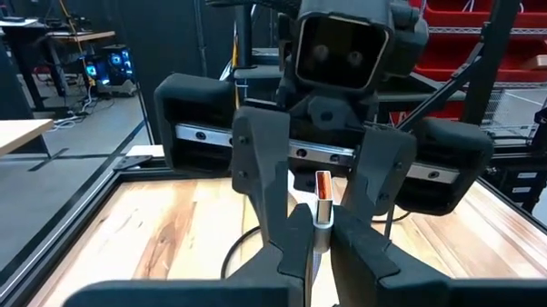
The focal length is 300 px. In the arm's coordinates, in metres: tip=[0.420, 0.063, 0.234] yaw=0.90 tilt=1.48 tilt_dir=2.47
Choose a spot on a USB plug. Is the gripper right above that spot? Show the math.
USB plug: pixel (323, 194)
Going straight down, the gripper lands at: (320, 217)
Offset right in the image ≈ 0.000 m
Offset up in the image ≈ -0.005 m (as if seen from straight overhead; perspective puts the point's pixel above the landing spot)
Image right, in the arm's axes = (cos(yaw), sin(yaw)) = (cos(0.90), sin(0.90)) = (0.622, 0.783)
Image up, in the arm's axes = (-sin(yaw), cos(yaw)) = (-0.783, 0.622)
Move = offset right × image right + offset up × image up = 0.000 × (0.622, 0.783) + (-0.005) × (-0.783, 0.622) = (0.004, -0.003) m
New position = tip + move = (0.420, 0.063) + (0.004, -0.003) = (0.424, 0.060) m
Distance to move = √(0.004² + (-0.003)²) = 0.005 m
Lined up (within 0.02 m)? 0.005 < 0.02, so yes
